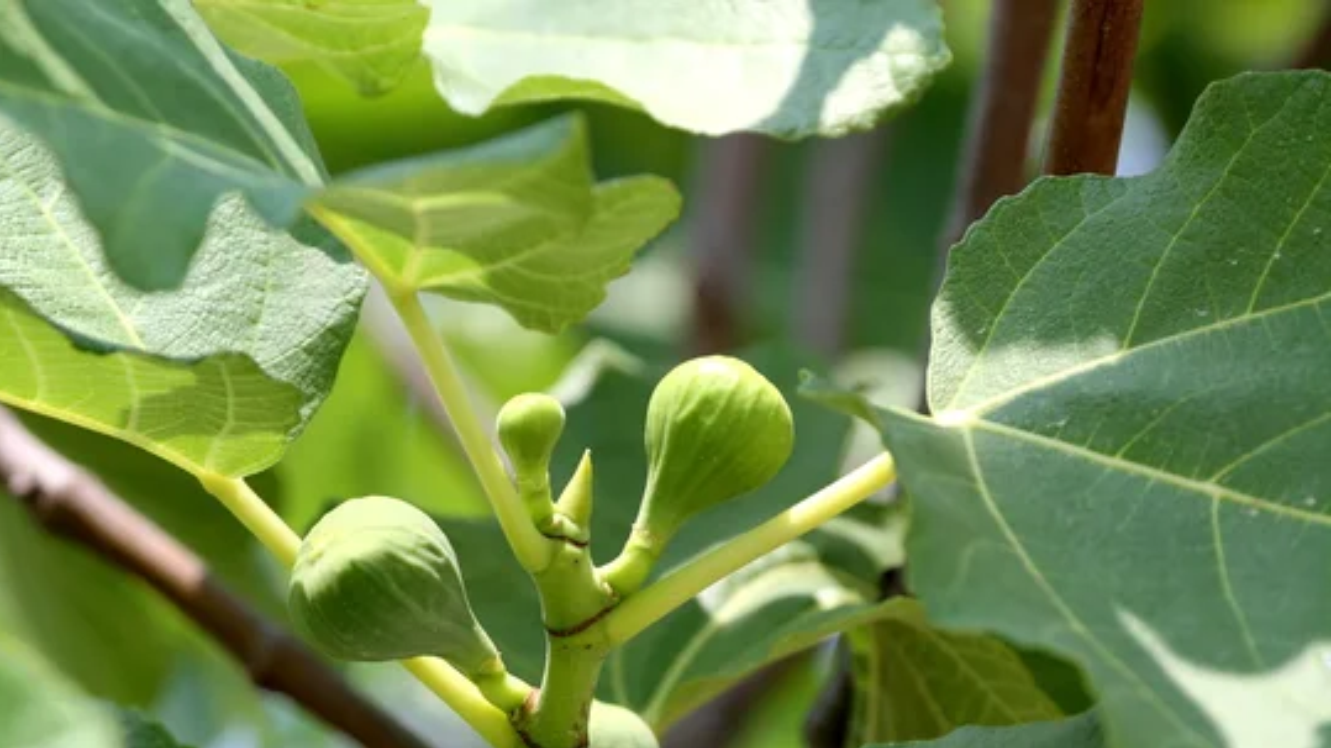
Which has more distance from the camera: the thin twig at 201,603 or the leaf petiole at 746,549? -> the thin twig
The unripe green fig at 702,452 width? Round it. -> about 2 cm
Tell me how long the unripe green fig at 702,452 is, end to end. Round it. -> about 4 cm
